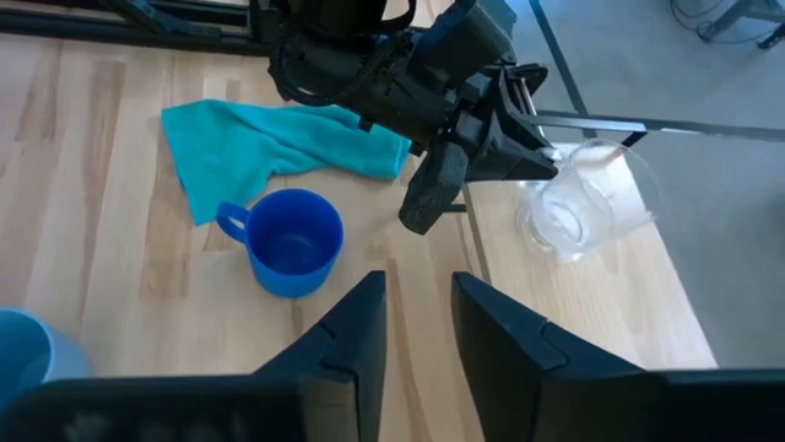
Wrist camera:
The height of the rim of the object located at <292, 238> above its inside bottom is 0.089 meters.
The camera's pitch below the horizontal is 60°.
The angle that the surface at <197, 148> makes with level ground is 6°.
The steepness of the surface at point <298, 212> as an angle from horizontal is 83°.
